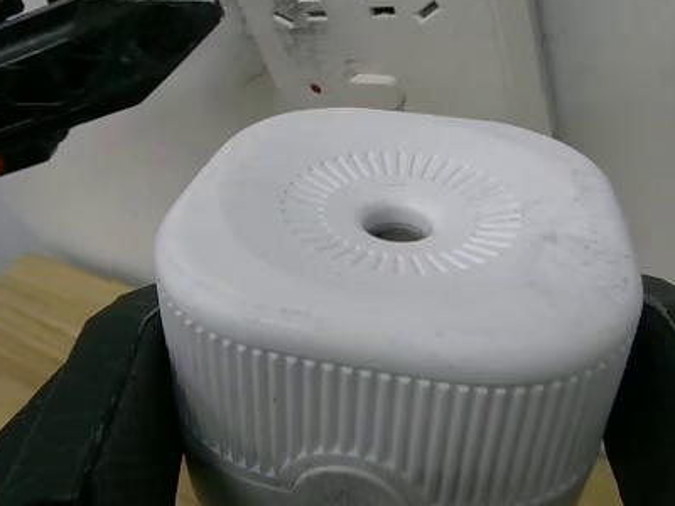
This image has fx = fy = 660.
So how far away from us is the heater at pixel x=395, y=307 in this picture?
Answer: about 6.6 centimeters
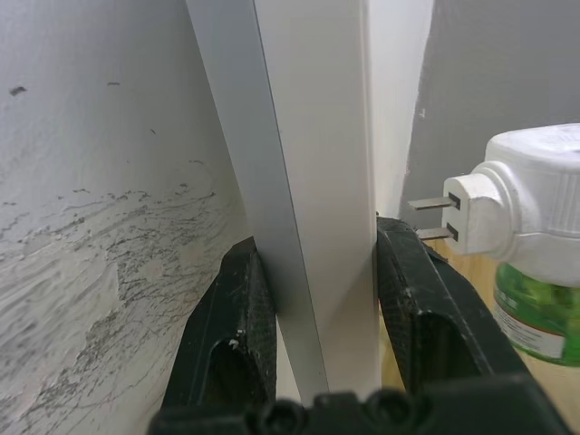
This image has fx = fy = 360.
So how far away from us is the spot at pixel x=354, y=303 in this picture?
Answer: about 8.5 centimeters
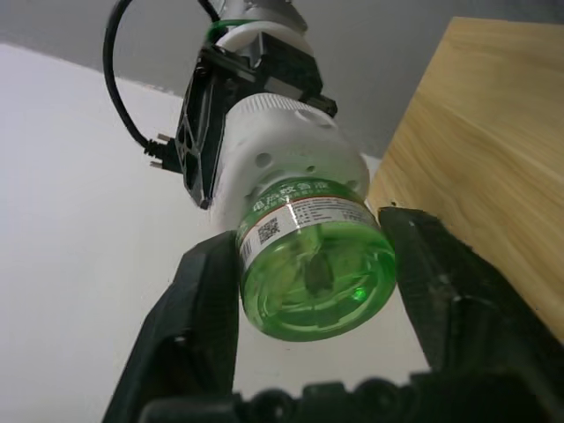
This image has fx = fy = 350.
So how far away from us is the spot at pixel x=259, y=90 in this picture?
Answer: about 16.0 centimeters
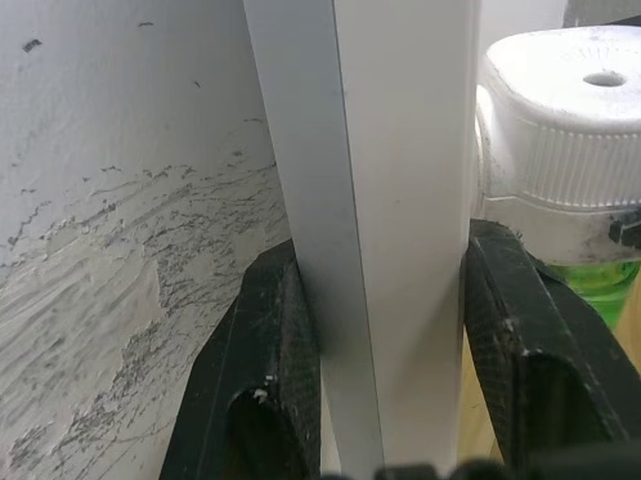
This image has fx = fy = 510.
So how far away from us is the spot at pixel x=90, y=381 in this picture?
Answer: about 13.2 centimeters
